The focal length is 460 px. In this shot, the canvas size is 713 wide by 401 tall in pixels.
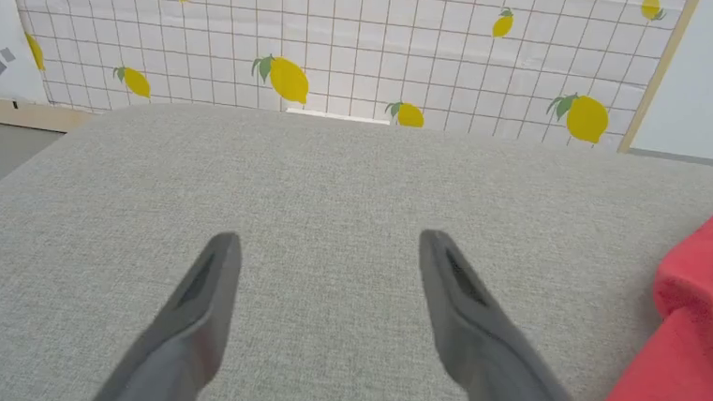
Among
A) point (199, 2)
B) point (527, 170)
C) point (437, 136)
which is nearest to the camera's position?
point (527, 170)

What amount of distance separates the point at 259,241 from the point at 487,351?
0.672ft

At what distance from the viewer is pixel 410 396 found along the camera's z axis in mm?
194

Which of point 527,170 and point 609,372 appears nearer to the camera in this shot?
point 609,372

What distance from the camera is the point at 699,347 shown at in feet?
0.639

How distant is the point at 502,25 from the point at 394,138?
0.542m

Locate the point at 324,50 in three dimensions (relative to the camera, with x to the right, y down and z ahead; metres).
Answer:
(-0.061, -0.289, 0.879)

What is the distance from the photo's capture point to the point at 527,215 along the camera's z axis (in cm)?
31.0

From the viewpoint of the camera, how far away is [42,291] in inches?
8.71

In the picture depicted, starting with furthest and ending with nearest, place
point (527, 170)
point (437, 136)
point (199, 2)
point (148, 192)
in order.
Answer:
point (199, 2)
point (437, 136)
point (527, 170)
point (148, 192)

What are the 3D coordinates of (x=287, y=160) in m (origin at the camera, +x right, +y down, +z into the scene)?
(-0.053, -0.031, 0.346)

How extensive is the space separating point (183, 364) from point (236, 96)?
929 mm

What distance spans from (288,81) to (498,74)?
40.2 cm

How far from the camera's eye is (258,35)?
2.856 ft

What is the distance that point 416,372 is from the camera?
0.204 m

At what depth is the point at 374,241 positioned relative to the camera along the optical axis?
0.271 metres

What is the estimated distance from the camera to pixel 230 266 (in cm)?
9.6

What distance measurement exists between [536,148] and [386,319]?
0.863 ft

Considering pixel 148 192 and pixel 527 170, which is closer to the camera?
pixel 148 192

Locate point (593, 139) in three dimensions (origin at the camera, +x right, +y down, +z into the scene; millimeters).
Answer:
(457, -119, 927)

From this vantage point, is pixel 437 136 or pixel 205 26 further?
pixel 205 26

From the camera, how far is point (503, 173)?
36.2 centimetres

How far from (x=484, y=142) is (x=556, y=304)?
8.14 inches
